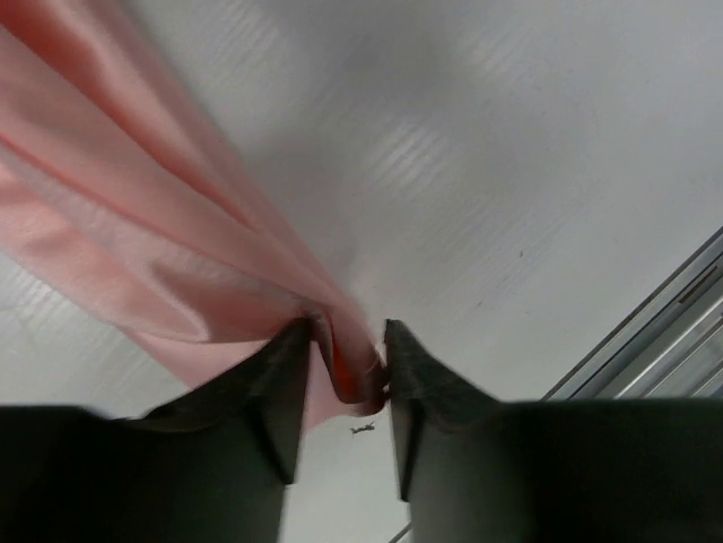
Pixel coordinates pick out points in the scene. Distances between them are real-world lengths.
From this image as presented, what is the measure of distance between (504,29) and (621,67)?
5.8cm

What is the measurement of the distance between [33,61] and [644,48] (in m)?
0.226

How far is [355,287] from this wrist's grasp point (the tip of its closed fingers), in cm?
4.4

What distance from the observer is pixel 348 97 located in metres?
0.164

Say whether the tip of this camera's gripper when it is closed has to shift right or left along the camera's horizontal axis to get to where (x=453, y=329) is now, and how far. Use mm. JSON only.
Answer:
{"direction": "right", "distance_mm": 48}

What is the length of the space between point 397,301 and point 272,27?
0.117 metres

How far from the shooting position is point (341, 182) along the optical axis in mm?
175

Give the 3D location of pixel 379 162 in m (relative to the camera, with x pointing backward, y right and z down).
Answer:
(-0.175, 0.006, -0.046)

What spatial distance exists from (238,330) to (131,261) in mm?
45

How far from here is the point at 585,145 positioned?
0.194m

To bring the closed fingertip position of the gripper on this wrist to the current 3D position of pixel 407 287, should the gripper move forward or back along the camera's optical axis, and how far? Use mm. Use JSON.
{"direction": "forward", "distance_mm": 49}

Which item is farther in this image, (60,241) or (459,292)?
(459,292)

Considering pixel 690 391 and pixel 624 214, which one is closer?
pixel 624 214

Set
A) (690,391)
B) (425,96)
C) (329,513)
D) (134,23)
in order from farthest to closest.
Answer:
(690,391), (329,513), (425,96), (134,23)

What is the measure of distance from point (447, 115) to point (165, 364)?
153 mm

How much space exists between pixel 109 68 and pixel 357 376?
0.128m

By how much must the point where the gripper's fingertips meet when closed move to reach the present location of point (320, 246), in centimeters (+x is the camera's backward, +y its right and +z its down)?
(-3.2, -1.2, -2.9)

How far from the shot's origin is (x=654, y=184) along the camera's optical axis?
210mm

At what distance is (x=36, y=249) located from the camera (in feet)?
0.487

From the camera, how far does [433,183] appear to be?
0.184 metres

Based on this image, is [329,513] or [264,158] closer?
[264,158]

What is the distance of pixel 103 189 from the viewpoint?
14.3 cm

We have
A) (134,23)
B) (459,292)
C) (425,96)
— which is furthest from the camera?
(459,292)

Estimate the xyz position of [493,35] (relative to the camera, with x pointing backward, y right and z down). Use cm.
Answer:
(-16.9, 4.9, -9.3)

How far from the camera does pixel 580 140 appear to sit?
0.193 m

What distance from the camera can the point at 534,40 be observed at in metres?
0.173

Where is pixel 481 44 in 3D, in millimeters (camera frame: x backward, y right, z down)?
(-169, 45, -90)
